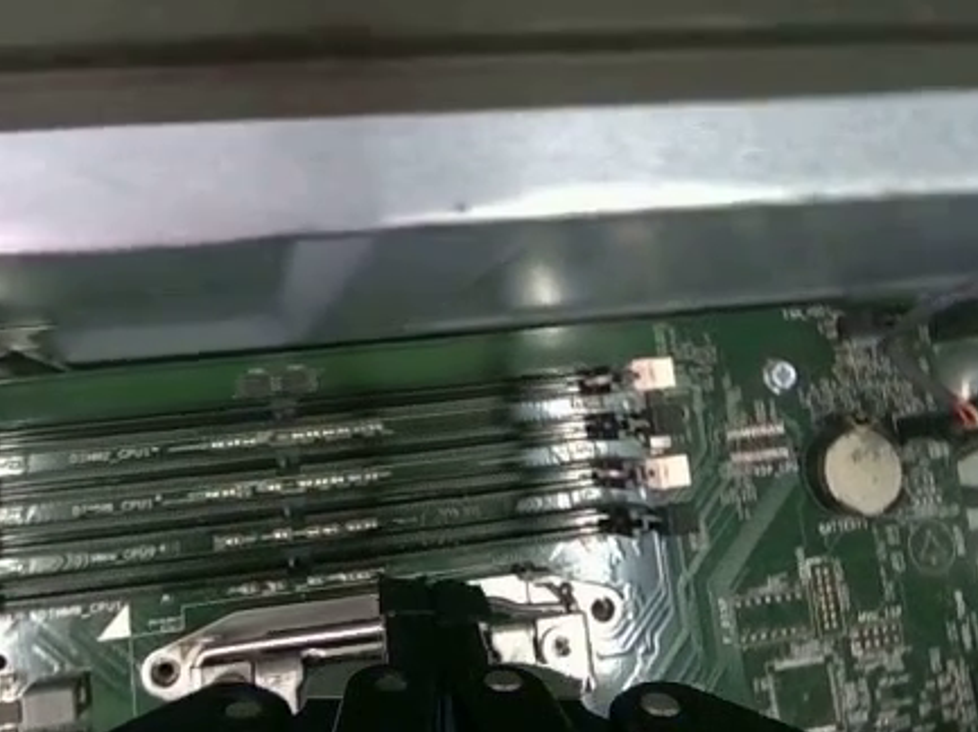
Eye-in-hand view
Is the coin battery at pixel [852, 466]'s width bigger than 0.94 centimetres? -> Yes
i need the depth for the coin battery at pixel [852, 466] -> 20.7 centimetres
